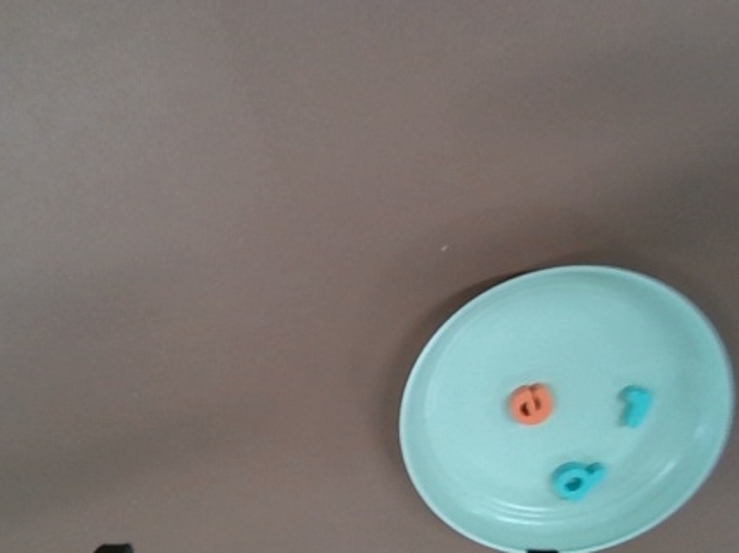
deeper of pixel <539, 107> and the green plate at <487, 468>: The green plate at <487, 468>.
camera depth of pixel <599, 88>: 36 cm.
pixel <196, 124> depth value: 37 cm.
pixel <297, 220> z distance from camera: 38 cm.
